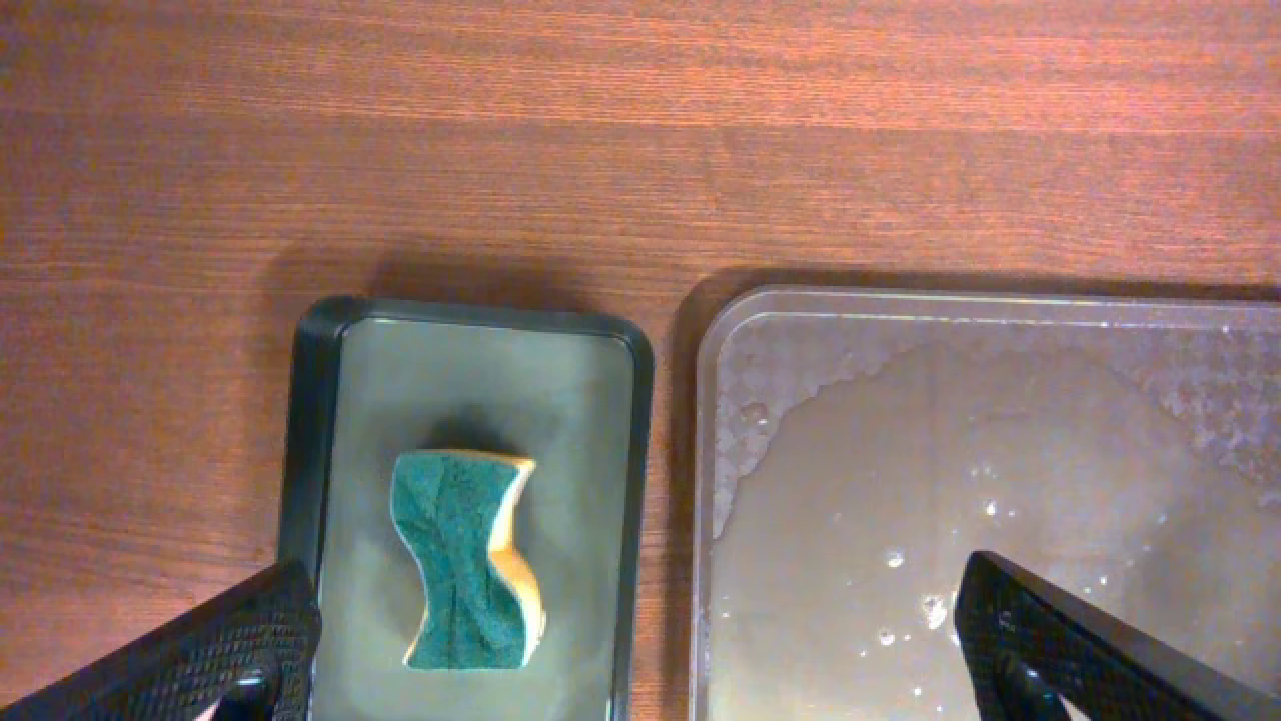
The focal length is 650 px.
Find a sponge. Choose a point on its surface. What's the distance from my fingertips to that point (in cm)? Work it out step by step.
Where the fingertips would meet: at (635, 591), depth ≈ 9.5 cm
Sponge: at (467, 557), depth ≈ 34.1 cm
Ahead = object depth - fingertip depth = 34.1 - 9.5 = 24.6 cm
Right of the fingertips ≈ -9.1 cm
Down from the fingertips ≈ 6.9 cm
Straight-line distance = √(ahead² + right² + down²) = √(24.6² + (-9.1)² + 6.9²) = 27.1 cm
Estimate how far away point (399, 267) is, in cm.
38.3
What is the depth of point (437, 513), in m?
0.34
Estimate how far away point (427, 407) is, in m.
0.38
